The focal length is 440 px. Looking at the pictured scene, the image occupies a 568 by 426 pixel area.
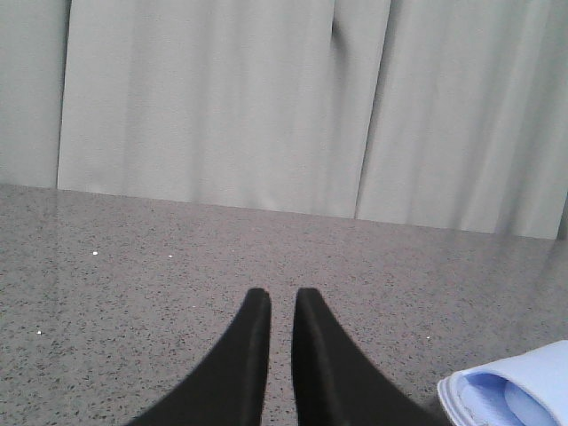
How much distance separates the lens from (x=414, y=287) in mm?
488

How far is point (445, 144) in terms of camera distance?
2.362ft

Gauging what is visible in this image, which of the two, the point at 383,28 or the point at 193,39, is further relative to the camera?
the point at 383,28

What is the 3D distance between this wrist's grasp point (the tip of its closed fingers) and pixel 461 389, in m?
0.217

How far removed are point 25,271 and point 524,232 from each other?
0.756m

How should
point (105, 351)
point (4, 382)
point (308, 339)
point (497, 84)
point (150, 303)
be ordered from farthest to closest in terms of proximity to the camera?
point (497, 84) > point (150, 303) > point (105, 351) > point (4, 382) > point (308, 339)

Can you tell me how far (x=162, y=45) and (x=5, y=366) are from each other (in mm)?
419

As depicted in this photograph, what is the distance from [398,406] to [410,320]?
37.2 cm

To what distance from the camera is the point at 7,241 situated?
1.408 ft

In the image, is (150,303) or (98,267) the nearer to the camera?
(150,303)

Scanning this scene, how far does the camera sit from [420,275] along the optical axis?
0.523 metres

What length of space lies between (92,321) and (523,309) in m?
0.433

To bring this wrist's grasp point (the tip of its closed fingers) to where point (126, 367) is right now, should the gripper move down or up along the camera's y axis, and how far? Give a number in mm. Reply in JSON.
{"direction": "down", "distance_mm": 81}

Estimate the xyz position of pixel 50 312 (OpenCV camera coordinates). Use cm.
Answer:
(-17.7, 8.9, 33.4)

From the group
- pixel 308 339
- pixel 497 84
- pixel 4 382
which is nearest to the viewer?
pixel 308 339

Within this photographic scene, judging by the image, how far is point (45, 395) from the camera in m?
0.258

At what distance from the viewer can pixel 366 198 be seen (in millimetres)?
694

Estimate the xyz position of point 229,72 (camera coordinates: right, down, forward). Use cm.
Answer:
(-7.8, -17.4, 61.9)

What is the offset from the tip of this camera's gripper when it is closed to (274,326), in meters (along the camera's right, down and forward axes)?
(-0.008, 0.076, 0.250)

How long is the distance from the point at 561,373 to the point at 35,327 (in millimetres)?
357

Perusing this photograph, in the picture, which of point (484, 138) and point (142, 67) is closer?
point (142, 67)

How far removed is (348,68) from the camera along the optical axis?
2.095 feet

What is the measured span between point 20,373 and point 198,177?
39.8 cm

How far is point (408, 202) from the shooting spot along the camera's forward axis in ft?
2.345

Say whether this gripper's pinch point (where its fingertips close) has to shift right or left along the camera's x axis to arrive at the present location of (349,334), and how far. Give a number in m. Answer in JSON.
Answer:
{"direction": "right", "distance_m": 0.056}

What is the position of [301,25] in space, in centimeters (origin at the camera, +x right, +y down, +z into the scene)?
(2.3, -23.2, 60.1)

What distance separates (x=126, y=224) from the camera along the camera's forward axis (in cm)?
51.9
